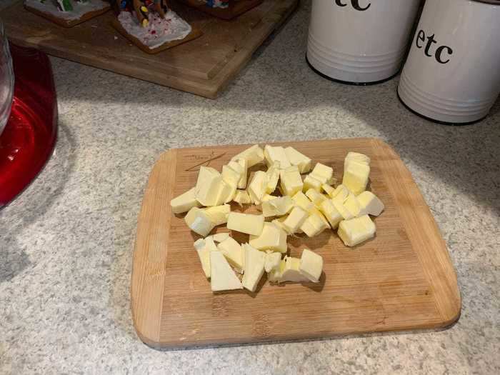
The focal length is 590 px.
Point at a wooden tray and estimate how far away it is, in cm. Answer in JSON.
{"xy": [293, 310], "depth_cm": 50.5}
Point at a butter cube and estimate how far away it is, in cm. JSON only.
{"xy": [253, 267], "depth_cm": 51.1}
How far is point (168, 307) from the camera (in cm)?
50.8
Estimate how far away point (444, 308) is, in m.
0.51
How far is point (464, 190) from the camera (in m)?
0.62
